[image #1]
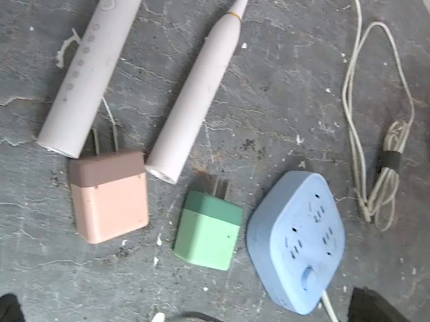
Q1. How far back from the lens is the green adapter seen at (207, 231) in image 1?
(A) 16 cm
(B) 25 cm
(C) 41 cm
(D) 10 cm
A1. B

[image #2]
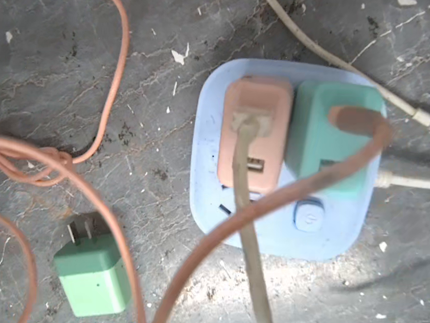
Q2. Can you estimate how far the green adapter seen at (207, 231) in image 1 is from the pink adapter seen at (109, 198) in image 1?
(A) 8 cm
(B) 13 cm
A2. A

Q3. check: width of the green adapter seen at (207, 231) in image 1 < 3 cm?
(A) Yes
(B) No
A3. B

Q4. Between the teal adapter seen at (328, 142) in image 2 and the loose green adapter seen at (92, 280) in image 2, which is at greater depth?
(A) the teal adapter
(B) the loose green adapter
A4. B

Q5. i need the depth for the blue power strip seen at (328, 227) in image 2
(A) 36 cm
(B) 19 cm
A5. B

